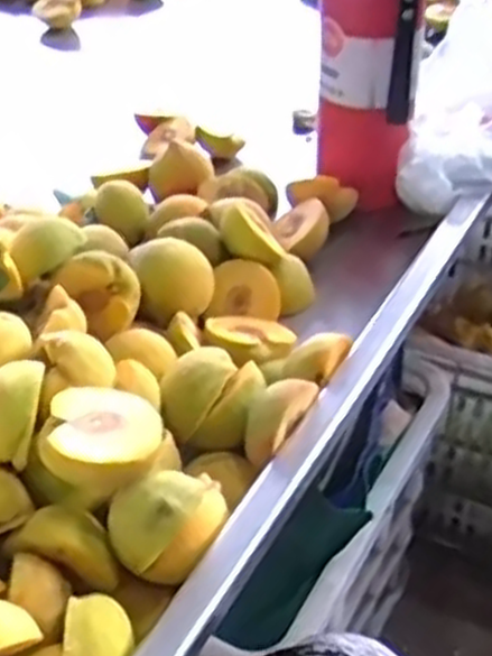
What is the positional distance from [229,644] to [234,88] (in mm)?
725

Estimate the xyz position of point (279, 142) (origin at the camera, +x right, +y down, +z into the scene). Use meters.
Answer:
(0.037, -0.202, 0.977)

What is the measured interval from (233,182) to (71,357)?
33.0 centimetres

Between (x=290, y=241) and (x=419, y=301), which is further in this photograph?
(x=290, y=241)

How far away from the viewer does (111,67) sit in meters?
1.17

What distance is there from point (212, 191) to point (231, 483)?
0.34 meters

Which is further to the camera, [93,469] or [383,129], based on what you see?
[383,129]

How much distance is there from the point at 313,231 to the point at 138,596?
1.160 ft

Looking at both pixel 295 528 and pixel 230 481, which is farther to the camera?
pixel 295 528

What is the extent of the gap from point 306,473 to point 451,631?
525 millimetres

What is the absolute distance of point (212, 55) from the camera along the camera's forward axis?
1184mm

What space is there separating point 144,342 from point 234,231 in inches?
5.04

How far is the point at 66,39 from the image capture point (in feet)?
3.87

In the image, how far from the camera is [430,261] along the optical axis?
684 mm

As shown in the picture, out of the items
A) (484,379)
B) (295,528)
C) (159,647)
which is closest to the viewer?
(159,647)

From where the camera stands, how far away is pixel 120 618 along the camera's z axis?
0.43 m

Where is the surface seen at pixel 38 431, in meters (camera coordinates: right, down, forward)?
(-0.109, 0.054, 0.472)

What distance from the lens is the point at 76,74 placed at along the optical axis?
3.832 feet

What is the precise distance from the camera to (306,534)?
63.9cm

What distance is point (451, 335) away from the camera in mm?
1123

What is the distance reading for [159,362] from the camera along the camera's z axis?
0.57 m

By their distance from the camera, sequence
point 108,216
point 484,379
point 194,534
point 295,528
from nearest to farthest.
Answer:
1. point 194,534
2. point 295,528
3. point 108,216
4. point 484,379

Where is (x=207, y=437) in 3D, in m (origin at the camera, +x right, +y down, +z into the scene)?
(-0.023, 0.066, 0.546)
